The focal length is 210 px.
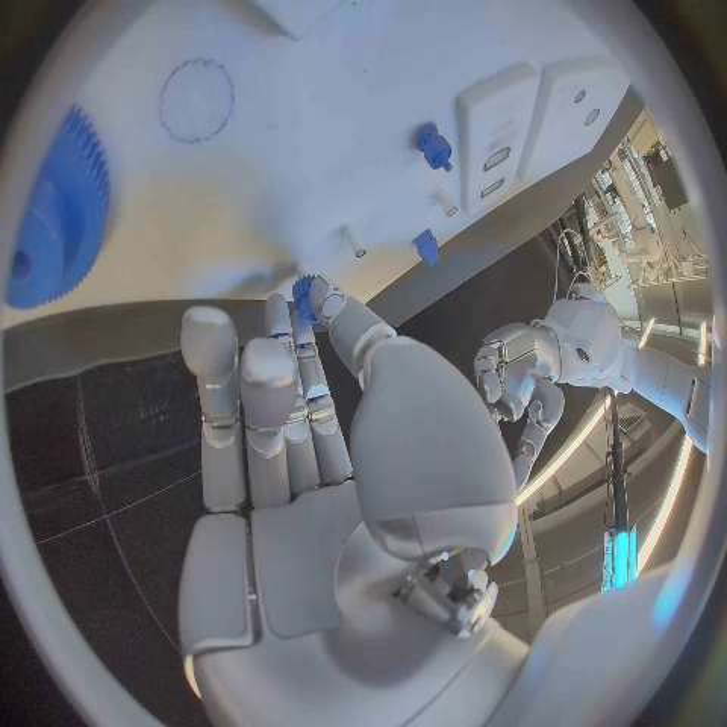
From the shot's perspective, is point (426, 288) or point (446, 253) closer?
point (446, 253)

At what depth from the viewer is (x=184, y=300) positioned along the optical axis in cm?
9.6

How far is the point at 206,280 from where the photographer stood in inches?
3.79

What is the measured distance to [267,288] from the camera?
0.456ft

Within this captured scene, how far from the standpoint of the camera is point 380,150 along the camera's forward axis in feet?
0.261

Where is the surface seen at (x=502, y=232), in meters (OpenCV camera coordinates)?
(0.254, -0.183, 0.277)

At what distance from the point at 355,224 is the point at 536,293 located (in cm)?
68.6

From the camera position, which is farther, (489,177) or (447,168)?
(489,177)

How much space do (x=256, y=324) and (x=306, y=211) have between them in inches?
4.62

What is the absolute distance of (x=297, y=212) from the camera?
3.68 inches

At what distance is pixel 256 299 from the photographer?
144mm

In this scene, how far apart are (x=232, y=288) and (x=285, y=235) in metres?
0.047

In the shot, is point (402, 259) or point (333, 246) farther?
point (402, 259)

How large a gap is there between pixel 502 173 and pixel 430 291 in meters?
0.350

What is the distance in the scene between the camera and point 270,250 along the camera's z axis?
0.353 ft

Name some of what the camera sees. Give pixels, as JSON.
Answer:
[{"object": "large blue toothed gear", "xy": [59, 205]}]

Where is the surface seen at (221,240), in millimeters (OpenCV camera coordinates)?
(-66, -48, 80)

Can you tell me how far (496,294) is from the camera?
0.551 meters
